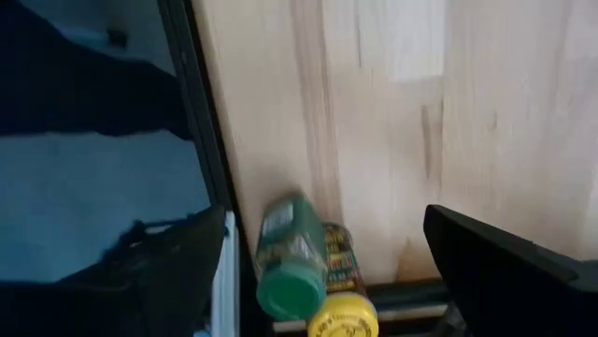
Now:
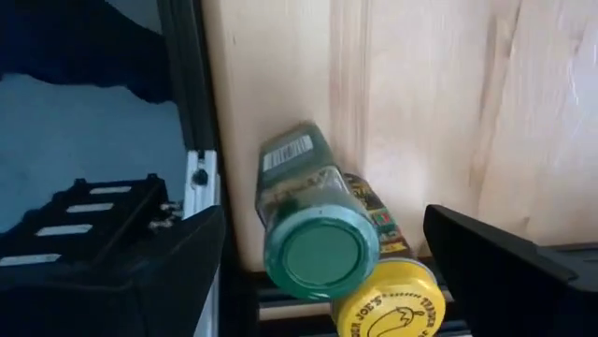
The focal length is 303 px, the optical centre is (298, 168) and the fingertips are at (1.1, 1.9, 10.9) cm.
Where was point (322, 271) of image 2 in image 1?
[292, 304]
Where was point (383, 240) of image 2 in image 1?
[342, 278]
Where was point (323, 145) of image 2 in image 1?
[300, 214]
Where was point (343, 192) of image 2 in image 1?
[305, 256]
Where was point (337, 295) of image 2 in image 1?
[305, 317]
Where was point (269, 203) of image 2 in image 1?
[262, 260]
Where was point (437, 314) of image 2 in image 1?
[372, 329]
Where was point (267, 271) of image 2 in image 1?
[259, 303]
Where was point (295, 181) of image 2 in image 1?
[278, 245]
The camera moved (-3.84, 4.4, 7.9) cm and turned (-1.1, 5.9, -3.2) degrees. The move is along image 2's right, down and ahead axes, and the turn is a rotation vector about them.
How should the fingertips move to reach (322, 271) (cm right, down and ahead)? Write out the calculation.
Match in image 1: (292, 304)
Lens distortion: small
Without the rotation = (292, 304) rotated by (1.1, -5.9, 3.2) degrees = (253, 297)
Parallax in x = 253 − 322 = -69 px
Pixels from centre = 253 − 298 = -45 px
Depth = (focal length × move right − pixels from centre × move ahead) / parallax = (303 × (-3.84) − (-45) × 7.9) / (-69) = (-1163.52 − (-355.5)) / (-69) = -808.02 / (-69) = 11.7 cm
Right of the camera = (x − centre x) × depth / focal length = (322 − 298) × 11.7 / 303 = 0.9 cm
Down from the camera = (y − centre y) × depth / focal length = (271 − 168) × 11.7 / 303 = 4.0 cm
From the fingertips = (right, down, depth) − fingertips = (0.9, 4.0, 11.7) − (1.1, 1.9, 10.9) = (-0.2, 2.1, 0.8) cm
Would closing now pinch that exact spot? no
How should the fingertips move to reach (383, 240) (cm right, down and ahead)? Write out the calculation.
Match in image 1: (342, 278)
Lens distortion: small
Without the rotation = (342, 278) rotated by (1.1, -5.9, 3.2) degrees = (304, 272)
Parallax in x = 304 − 383 = -79 px
Pixels from centre = 304 − 298 = 6 px
Depth = (focal length × move right − pixels from centre × move ahead) / parallax = (303 × (-3.84) − 6 × 7.9) / (-79) = (-1163.52 − 47.4) / (-79) = -1210.92 / (-79) = 15.3 cm
Right of the camera = (x − centre x) × depth / focal length = (383 − 298) × 15.3 / 303 = 4.3 cm
Down from the camera = (y − centre y) × depth / focal length = (240 − 168) × 15.3 / 303 = 3.6 cm
From the fingertips = (right, down, depth) − fingertips = (4.3, 3.6, 15.3) − (1.1, 1.9, 10.9) = (3.2, 1.7, 4.4) cm
Would closing now pinch that exact spot? no
